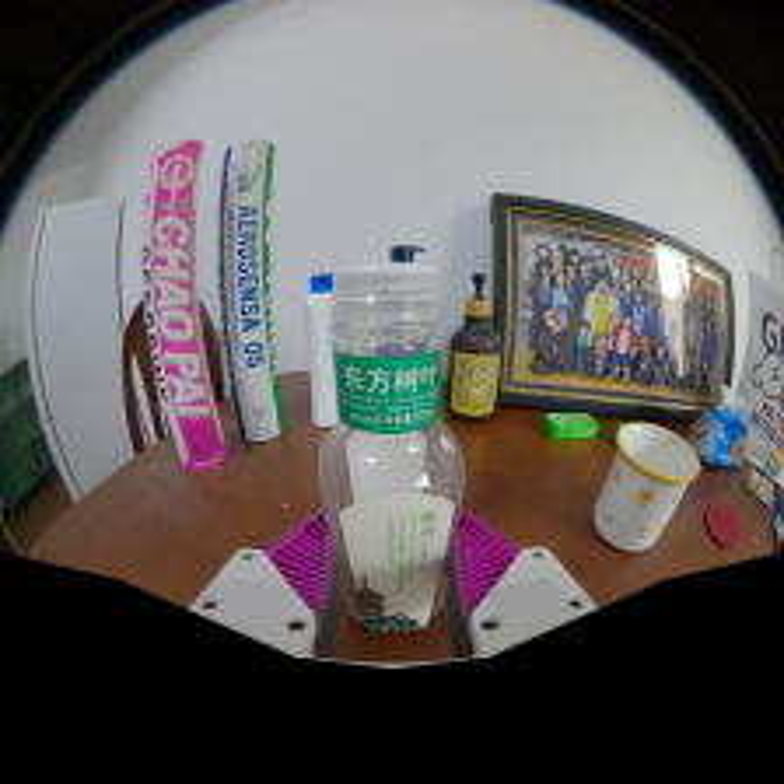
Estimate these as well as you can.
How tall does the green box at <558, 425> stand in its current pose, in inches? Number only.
0.9
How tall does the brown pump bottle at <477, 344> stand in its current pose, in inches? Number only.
6.3
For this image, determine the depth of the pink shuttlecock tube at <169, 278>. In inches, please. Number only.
8.9
